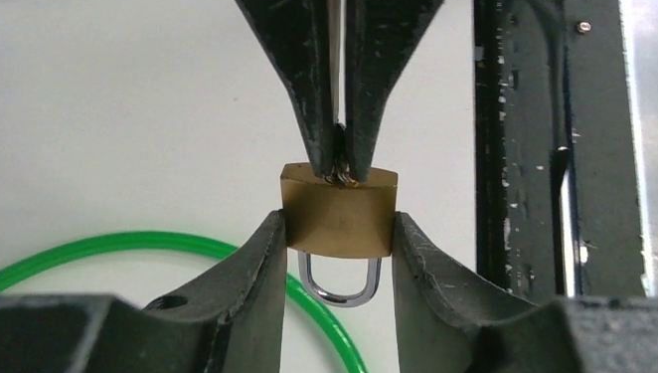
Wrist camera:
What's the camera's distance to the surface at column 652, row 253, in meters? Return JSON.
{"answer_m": 0.329}

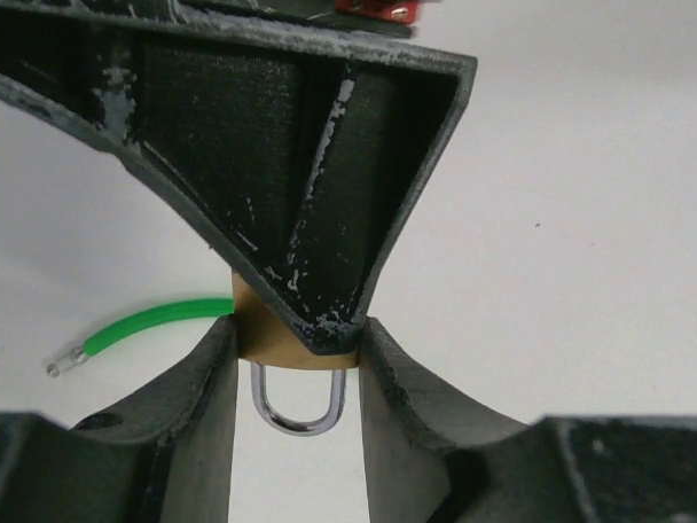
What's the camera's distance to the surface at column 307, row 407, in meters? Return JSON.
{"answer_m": 0.278}

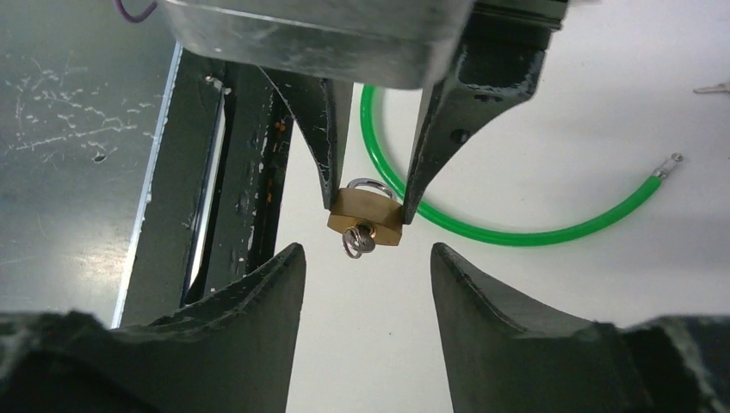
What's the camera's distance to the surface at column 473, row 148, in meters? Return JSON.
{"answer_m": 0.360}

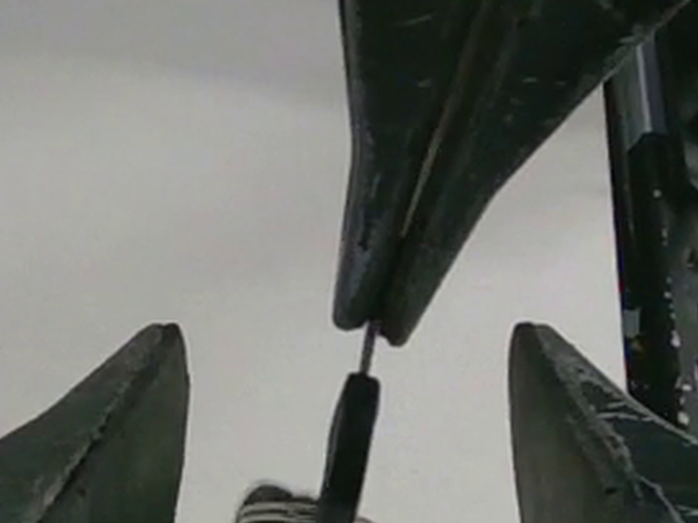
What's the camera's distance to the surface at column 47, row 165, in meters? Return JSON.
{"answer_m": 0.414}

